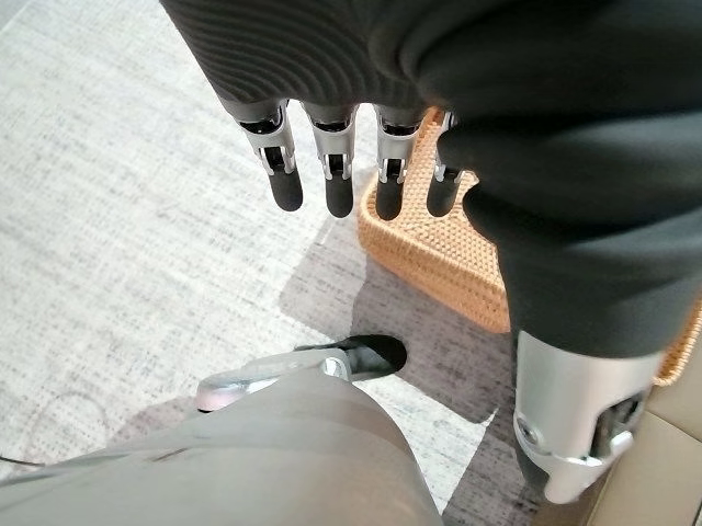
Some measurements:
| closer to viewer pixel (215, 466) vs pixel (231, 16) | pixel (231, 16) |
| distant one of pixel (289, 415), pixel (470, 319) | pixel (470, 319) |
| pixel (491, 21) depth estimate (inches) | 1.7 |
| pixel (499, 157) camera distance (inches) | 2.1 |
